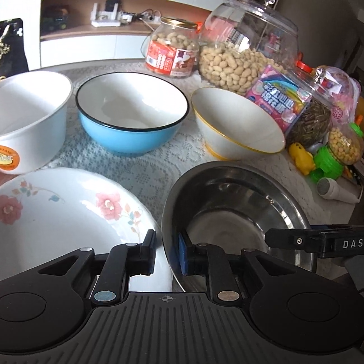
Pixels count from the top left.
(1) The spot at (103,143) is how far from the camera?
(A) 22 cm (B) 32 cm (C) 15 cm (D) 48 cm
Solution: A
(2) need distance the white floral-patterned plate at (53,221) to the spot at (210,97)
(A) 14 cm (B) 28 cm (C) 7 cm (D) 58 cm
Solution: B
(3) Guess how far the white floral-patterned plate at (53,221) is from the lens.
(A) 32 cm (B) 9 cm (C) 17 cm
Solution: C
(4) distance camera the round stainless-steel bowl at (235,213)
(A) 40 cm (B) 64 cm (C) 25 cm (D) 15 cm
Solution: C
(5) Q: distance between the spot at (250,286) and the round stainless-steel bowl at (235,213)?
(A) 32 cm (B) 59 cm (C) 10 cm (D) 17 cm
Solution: D
